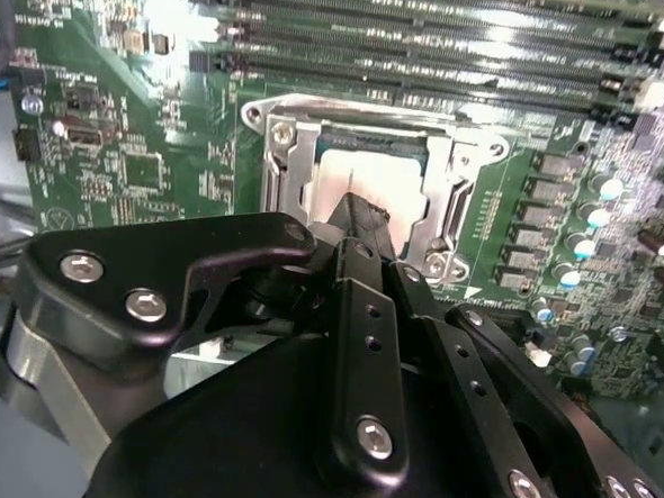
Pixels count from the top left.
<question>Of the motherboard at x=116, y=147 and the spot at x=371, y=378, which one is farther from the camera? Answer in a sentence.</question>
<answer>The more distant is the motherboard at x=116, y=147.</answer>
